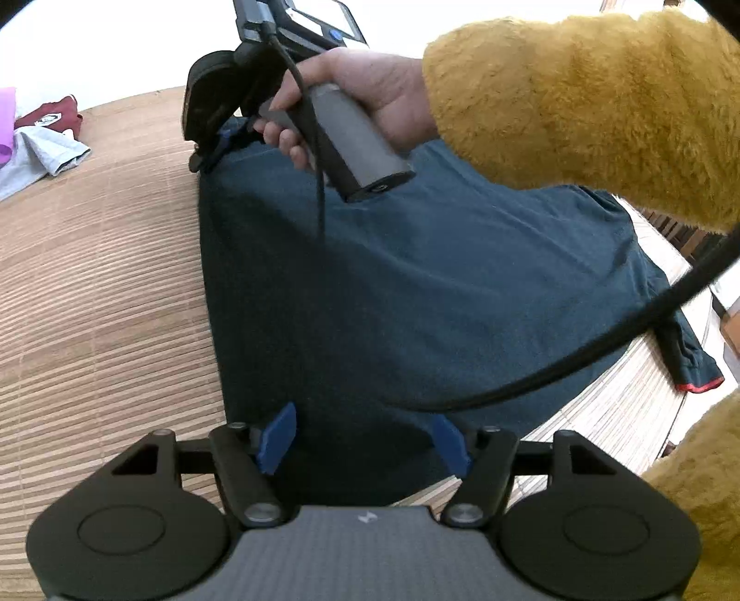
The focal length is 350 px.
The spot at (393, 58) sits 0.155 metres from the camera.
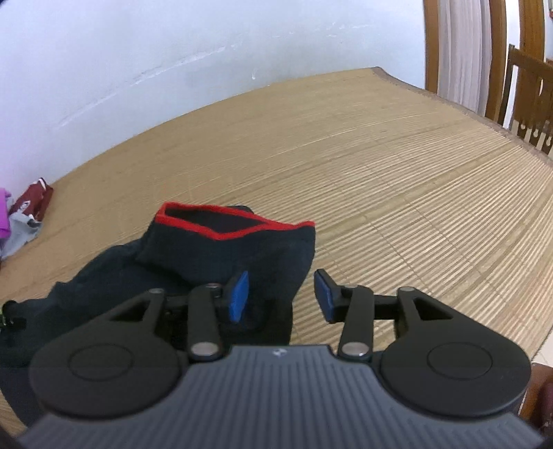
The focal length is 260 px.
The spot at (446, 328) sits 0.065 metres from the camera.
